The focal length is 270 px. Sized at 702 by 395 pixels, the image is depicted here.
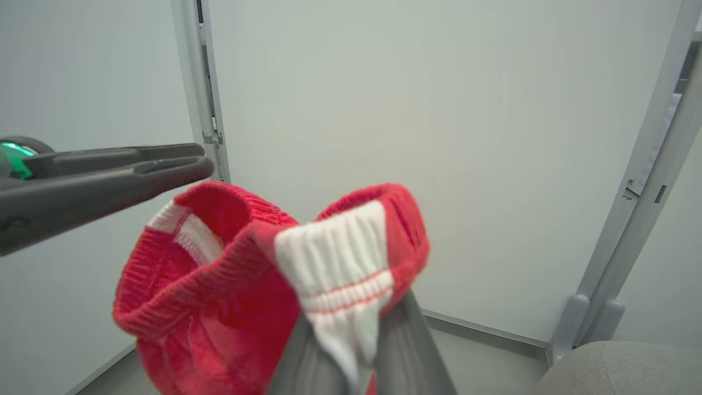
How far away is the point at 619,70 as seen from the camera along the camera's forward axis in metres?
0.438

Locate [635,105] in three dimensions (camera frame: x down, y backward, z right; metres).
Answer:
(-0.199, -0.448, 0.506)

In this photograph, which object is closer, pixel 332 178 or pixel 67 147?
pixel 67 147

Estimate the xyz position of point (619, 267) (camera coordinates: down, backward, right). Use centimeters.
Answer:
(11.0, -54.3, 57.0)

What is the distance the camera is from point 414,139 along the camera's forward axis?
1.998 ft

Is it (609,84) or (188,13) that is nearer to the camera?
(609,84)

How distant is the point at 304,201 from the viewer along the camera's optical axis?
0.783 m

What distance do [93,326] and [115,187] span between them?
65.8 cm

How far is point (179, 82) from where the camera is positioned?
0.629m

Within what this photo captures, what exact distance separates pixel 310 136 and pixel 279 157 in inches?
4.82

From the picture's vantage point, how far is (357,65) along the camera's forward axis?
23.06 inches

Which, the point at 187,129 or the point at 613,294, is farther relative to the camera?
the point at 187,129

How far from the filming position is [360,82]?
0.599 m

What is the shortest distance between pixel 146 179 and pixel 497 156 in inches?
23.85

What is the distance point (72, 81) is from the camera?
0.440 meters

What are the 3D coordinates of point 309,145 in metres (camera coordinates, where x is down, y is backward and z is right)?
(-0.192, -0.711, -0.114)

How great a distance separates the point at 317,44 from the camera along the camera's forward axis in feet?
1.950

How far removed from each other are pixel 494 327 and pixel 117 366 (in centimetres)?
99.7

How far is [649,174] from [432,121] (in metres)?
0.420

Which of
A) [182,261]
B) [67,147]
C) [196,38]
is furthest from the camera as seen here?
[196,38]

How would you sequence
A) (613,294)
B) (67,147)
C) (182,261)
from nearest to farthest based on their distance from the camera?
(182,261)
(67,147)
(613,294)

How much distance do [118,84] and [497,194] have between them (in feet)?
2.693

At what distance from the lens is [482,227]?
62.2 cm
